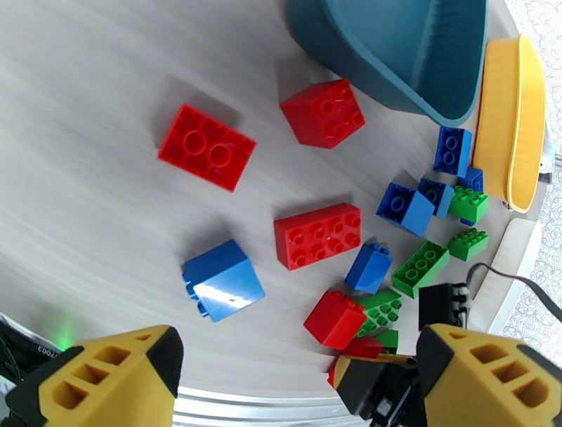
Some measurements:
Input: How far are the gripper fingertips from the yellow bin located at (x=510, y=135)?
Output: 0.332 m
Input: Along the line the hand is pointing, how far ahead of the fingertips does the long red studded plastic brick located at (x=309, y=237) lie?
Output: 0.115 m
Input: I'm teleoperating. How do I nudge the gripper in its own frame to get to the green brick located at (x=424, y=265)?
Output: right by 0.145 m; down by 0.103 m; forward by 0.171 m
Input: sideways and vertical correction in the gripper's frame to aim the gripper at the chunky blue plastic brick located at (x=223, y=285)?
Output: left by 0.041 m; down by 0.033 m
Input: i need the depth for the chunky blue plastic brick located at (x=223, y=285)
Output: 0.169 m
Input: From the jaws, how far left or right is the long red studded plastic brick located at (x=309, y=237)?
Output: right by 0.012 m
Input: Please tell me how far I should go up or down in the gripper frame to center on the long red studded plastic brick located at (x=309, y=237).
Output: down by 0.027 m
